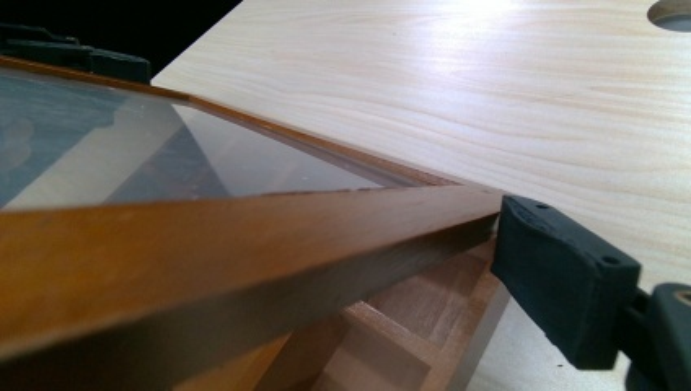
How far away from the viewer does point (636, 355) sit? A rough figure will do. 7 centimetres
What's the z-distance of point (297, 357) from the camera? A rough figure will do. 17 centimetres
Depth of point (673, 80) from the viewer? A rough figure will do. 22 centimetres
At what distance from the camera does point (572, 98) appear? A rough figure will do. 24 centimetres
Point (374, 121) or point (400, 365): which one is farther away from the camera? Point (374, 121)
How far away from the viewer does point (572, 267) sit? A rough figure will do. 8 centimetres
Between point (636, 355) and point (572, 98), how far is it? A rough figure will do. 22 centimetres
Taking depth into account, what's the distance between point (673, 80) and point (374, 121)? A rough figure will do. 20 centimetres
